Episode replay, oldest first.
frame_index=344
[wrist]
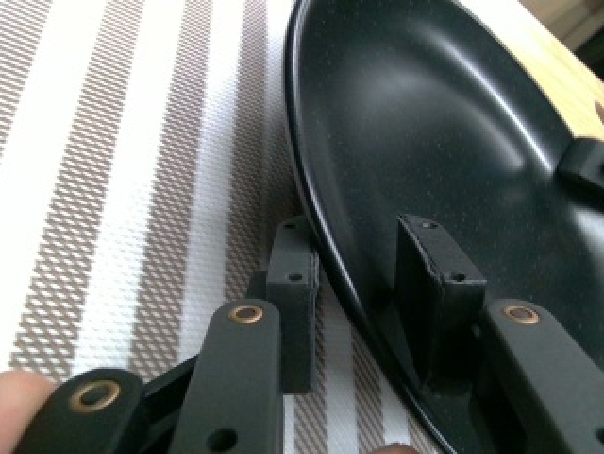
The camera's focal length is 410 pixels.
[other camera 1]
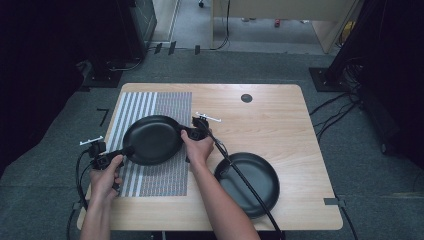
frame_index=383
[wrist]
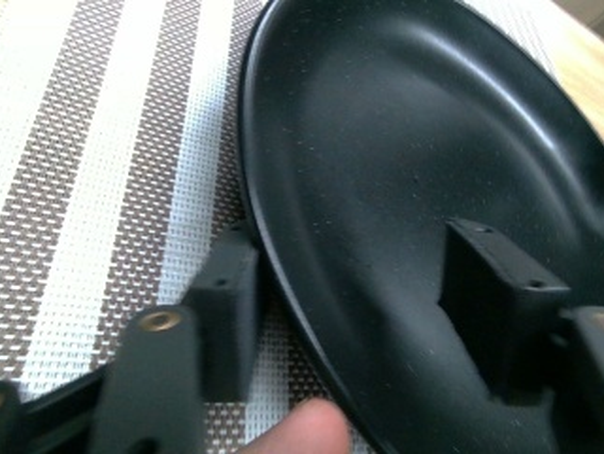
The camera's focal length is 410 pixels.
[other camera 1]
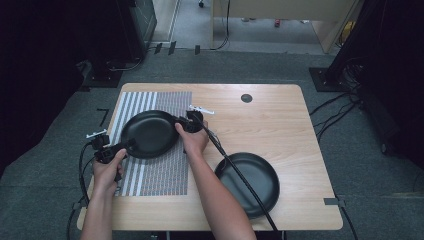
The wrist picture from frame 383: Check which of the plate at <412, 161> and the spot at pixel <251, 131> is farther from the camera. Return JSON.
{"estimate": "plate at <412, 161>"}
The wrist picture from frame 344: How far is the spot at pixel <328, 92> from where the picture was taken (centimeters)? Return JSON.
{"estimate_cm": 14.9}
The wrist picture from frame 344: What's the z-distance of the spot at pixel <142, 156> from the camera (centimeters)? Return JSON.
{"estimate_cm": 11.8}
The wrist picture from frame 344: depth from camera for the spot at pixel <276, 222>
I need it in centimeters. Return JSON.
{"estimate_cm": 13.6}
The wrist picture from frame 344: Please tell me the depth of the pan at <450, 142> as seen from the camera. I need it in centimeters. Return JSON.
{"estimate_cm": 19.1}
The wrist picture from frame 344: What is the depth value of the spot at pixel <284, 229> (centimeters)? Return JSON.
{"estimate_cm": 9.5}
